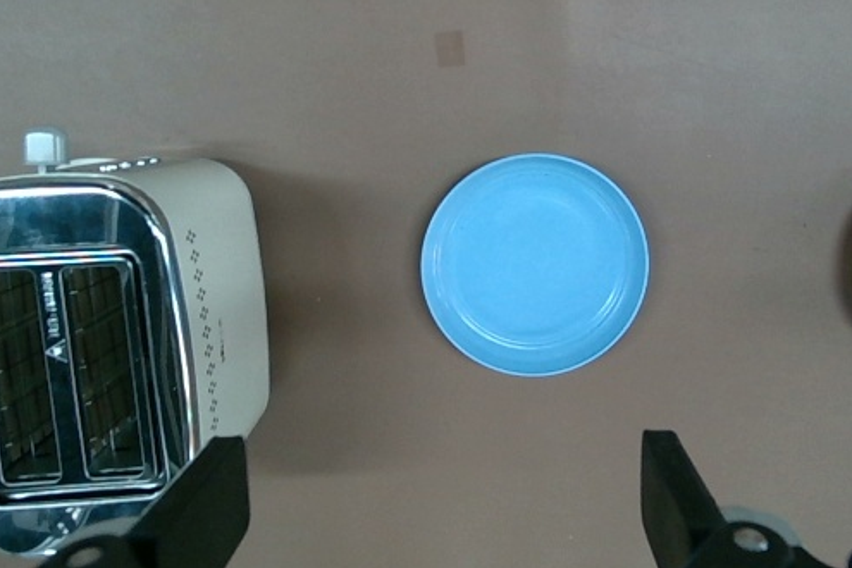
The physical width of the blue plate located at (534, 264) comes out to 20.1cm.
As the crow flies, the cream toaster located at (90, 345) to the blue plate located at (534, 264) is 34.5cm.
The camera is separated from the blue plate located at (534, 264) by 59.8cm.
